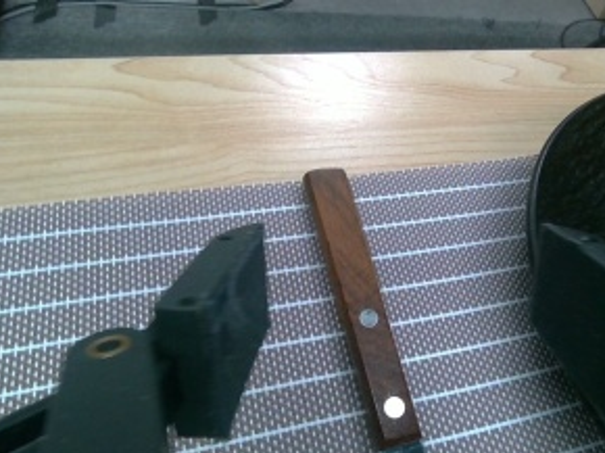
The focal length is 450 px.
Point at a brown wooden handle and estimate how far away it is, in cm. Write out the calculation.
Pixel: (359, 305)
Opposite edges: (322, 170), (400, 443)
Apparent span = √((400 - 322)² + (443 - 170)²) = 284 px
Physical span ≈ 9.6 cm
Distance = focal length × physical span / apparent span = 450 × 9.6 / 284 = 15.2 cm
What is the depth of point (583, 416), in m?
0.147
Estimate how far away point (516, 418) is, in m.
0.144
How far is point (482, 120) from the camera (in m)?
0.241
